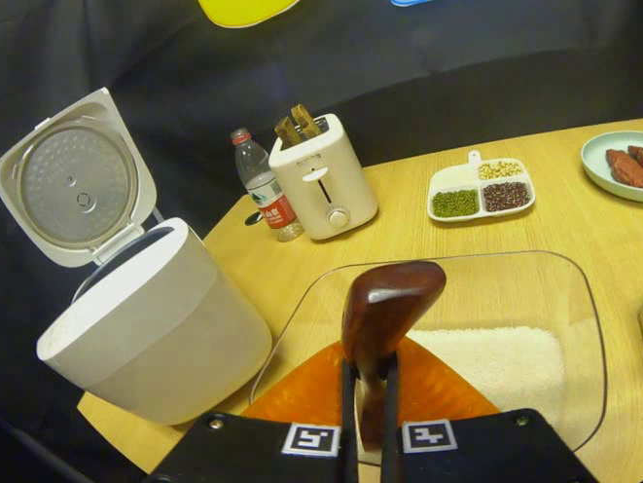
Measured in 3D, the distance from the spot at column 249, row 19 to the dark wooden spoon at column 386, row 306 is 712 mm.
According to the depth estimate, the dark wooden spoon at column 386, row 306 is 82 mm from the camera.
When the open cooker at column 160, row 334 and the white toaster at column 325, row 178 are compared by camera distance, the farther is the white toaster.
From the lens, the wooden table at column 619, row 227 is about 236 mm away.
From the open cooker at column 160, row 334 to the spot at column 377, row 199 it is 428 mm.
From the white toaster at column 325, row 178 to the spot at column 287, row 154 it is 69 mm.
